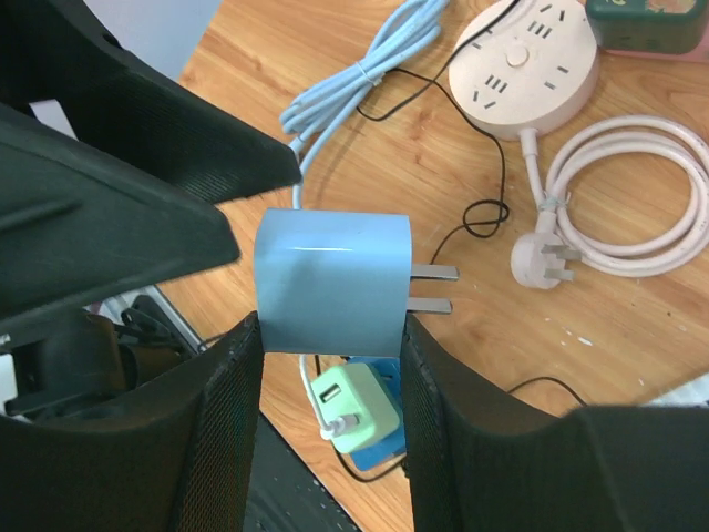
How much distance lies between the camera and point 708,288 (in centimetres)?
28.1

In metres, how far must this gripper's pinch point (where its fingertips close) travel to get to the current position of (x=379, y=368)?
0.140

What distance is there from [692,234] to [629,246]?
3.3 cm

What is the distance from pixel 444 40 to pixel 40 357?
0.402 metres

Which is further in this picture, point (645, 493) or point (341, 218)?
point (341, 218)

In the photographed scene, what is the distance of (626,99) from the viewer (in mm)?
319

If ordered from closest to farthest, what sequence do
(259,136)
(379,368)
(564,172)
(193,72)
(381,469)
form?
(259,136) → (379,368) → (564,172) → (381,469) → (193,72)

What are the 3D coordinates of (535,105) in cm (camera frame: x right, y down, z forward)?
(12.2, -10.8, 32.1)

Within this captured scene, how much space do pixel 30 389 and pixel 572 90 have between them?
42.8cm

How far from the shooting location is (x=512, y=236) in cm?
34.2

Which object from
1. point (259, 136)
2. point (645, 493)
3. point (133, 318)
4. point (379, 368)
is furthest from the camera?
point (133, 318)

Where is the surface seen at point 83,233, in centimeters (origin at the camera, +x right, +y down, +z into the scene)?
(-6.1, -0.7, 10.6)

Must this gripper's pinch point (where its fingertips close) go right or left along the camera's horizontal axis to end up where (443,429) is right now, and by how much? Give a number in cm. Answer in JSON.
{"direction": "right", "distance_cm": 2.1}

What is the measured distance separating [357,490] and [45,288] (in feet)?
1.032

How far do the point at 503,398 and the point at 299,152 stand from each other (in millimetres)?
384

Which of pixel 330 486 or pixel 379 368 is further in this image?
pixel 330 486

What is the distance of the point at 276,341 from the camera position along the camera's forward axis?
13.7 cm

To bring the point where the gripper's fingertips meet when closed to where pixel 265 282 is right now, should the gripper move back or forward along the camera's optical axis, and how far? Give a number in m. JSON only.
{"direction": "back", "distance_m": 0.021}

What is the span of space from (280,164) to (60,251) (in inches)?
3.05

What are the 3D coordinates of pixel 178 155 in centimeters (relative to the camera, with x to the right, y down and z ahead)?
(-6.1, -3.9, 16.6)

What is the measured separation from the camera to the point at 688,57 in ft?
0.967

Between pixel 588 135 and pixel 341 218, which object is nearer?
pixel 341 218

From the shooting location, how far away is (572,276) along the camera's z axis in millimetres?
289

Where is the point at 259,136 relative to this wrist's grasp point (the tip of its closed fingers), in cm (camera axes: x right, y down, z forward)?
(-2.6, -6.3, 1.4)

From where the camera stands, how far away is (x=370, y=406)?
9.39 inches

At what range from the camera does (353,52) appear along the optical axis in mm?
440

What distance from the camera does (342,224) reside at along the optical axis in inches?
5.15
